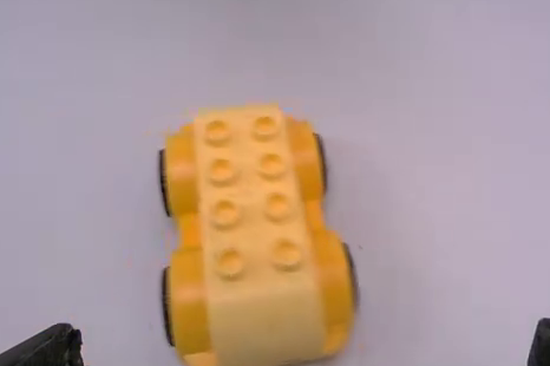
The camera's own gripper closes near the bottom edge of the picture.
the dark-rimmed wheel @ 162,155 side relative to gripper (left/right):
Left.
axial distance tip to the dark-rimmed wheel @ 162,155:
9 cm.
